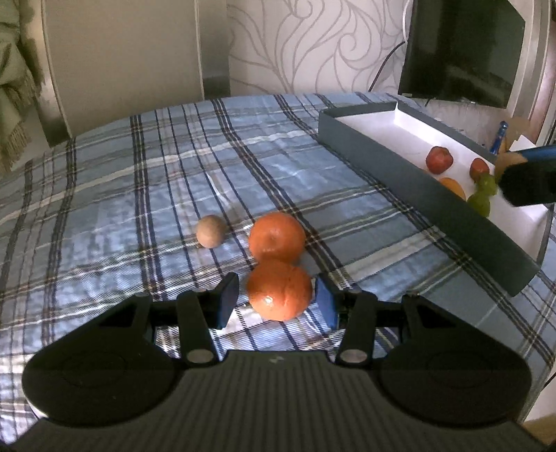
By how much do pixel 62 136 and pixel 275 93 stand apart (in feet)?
1.577

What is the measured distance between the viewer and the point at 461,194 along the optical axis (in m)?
0.207

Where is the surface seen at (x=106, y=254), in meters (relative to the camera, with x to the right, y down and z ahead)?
(-0.148, 0.031, 0.189)

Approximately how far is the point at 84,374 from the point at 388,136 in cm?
40.2

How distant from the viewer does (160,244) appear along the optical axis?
0.654ft

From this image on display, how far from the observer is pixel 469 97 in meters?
0.706

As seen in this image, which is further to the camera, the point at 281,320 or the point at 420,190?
the point at 420,190

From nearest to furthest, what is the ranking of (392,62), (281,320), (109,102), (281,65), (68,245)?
1. (281,320)
2. (68,245)
3. (109,102)
4. (281,65)
5. (392,62)

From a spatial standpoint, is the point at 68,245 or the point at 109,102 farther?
the point at 109,102

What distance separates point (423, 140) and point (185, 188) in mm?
351

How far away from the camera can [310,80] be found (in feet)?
1.865

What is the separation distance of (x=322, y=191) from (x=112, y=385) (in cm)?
23.3

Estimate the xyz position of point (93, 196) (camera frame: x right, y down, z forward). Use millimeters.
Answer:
(-211, -25, 244)

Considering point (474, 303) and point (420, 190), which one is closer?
point (474, 303)

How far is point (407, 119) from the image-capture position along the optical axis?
14.37 inches

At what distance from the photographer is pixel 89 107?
36.2 cm

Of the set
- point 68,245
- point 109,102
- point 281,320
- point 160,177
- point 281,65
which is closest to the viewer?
point 281,320

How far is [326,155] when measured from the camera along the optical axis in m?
0.303

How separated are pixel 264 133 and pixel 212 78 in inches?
7.80

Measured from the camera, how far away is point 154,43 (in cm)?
34.5

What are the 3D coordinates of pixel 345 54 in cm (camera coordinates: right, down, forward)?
(17.1, -41.4, 54.4)

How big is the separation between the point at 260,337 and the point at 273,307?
28mm

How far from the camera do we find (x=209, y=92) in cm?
44.4
